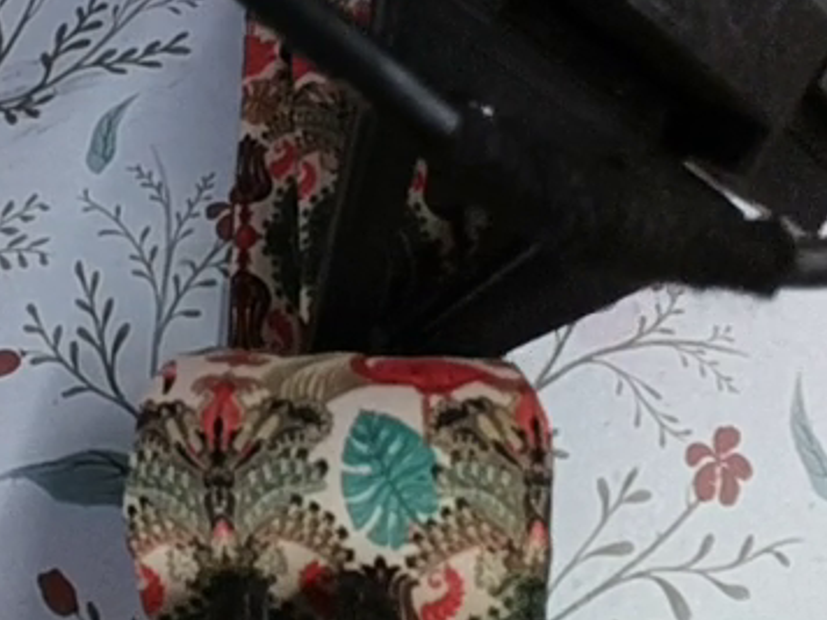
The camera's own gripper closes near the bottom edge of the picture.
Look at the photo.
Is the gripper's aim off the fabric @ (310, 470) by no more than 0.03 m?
Yes
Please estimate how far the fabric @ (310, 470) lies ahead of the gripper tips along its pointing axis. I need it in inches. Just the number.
0.3
